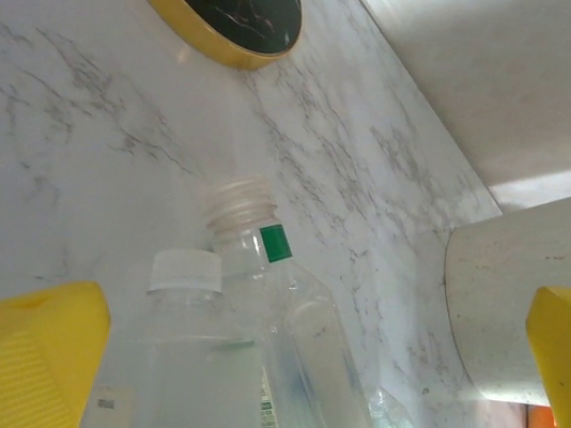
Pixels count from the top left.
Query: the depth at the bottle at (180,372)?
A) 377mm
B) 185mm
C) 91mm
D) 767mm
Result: B) 185mm
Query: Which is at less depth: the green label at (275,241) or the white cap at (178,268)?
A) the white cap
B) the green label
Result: A) the white cap
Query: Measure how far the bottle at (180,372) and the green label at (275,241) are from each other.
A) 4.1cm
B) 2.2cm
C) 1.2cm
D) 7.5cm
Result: D) 7.5cm
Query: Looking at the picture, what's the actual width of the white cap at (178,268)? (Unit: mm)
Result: 16mm.
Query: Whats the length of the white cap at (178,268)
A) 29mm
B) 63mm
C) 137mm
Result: A) 29mm
